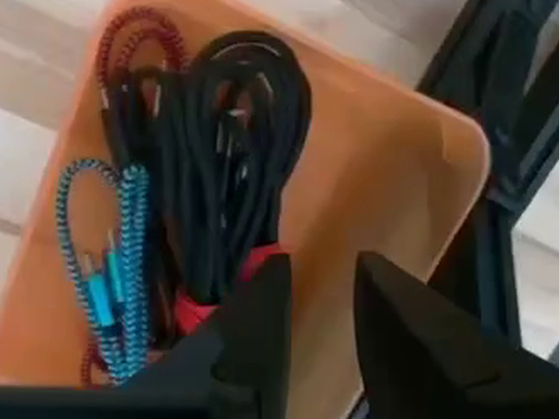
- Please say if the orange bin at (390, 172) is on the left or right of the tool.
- Right, no doubt.
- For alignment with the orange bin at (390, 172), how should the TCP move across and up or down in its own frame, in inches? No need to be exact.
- It's 2 inches right and 1 inch down.
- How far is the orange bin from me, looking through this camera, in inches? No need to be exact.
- The orange bin sits about 9 inches away.
